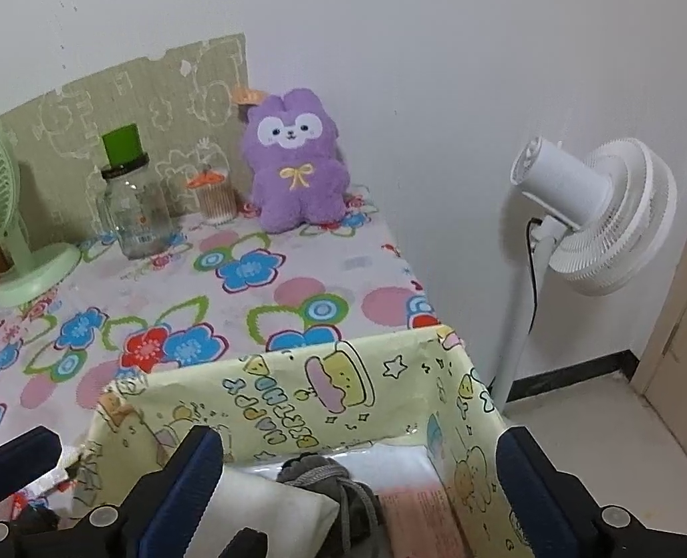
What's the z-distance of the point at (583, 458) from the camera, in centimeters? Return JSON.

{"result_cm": 93.0}

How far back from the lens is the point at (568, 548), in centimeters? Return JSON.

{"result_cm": 5.9}

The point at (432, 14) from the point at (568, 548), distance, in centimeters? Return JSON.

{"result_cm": 69.8}

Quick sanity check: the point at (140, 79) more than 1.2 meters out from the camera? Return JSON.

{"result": false}

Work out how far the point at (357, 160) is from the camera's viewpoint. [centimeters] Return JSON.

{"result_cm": 67.3}

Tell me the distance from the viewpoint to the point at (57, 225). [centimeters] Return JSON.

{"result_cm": 62.0}

